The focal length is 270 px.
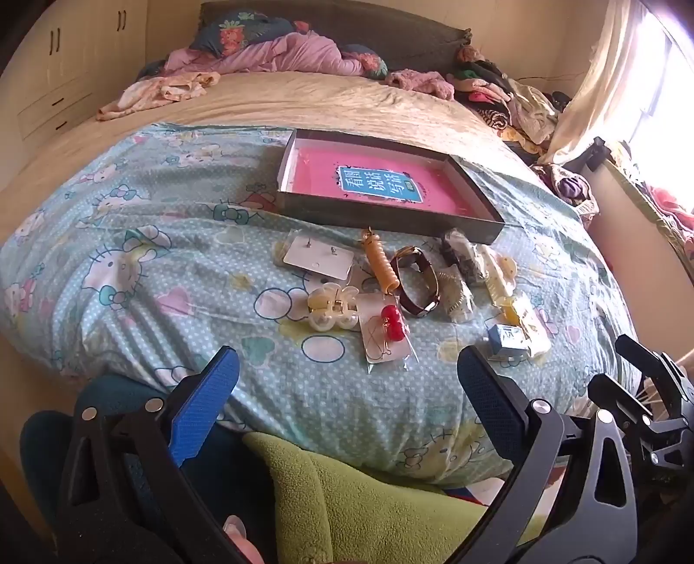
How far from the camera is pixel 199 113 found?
551 mm

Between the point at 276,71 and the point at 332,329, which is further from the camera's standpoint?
the point at 276,71

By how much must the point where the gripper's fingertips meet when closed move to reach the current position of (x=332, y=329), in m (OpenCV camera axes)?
(-0.012, 0.011, 0.103)

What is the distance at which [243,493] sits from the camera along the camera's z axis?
0.14 m

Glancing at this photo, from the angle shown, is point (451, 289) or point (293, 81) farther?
point (293, 81)

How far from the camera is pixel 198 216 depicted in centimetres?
27.3

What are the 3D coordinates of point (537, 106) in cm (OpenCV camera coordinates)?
(132.6, -118.7, 121.2)

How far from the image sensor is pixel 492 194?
47.0 centimetres

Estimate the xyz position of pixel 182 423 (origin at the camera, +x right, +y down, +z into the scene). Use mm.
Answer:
(-49, 44, 60)

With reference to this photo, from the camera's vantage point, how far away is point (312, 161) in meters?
0.41

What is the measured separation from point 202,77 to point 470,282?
1250mm

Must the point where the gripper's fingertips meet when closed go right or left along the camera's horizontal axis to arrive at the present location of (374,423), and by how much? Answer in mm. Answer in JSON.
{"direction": "right", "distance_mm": 23}

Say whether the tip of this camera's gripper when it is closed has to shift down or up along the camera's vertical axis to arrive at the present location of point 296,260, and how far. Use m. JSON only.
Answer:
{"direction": "up", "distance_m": 0.051}

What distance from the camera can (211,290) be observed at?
22.5 centimetres

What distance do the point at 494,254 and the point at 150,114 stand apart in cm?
97.7

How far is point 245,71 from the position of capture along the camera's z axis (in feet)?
3.57

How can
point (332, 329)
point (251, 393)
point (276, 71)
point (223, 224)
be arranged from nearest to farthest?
point (251, 393) < point (332, 329) < point (223, 224) < point (276, 71)

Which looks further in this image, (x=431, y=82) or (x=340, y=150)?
(x=431, y=82)

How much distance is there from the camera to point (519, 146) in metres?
1.39

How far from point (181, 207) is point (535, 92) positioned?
233.4 centimetres

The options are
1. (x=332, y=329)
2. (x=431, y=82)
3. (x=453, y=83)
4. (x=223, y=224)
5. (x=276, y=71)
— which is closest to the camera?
(x=332, y=329)

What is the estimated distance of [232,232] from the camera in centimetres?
26.9

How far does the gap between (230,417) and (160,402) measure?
0.14 meters

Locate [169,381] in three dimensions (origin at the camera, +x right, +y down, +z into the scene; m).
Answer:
(-0.145, 0.085, 0.172)

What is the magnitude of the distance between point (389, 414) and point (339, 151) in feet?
1.38

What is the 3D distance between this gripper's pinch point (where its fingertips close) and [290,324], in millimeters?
107

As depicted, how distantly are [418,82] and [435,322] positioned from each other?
157.1 centimetres
